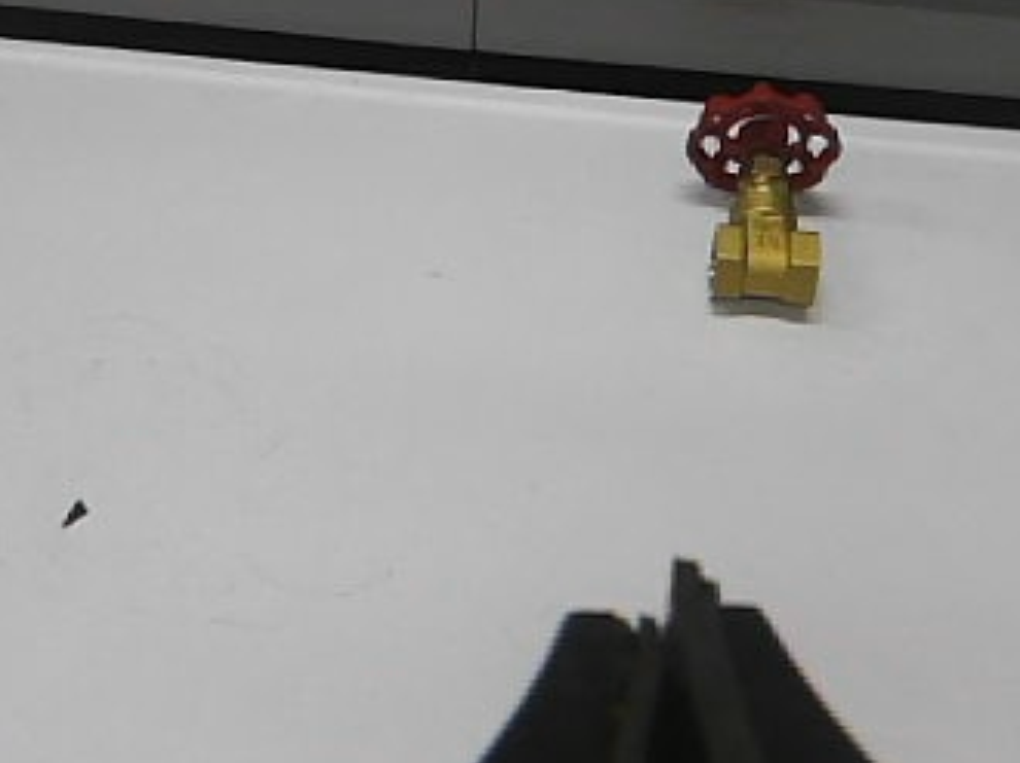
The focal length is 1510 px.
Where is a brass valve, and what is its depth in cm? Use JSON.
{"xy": [761, 143], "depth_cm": 51.3}
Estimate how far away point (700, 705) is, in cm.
10.6
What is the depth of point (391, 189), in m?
0.523
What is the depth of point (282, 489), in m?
0.420
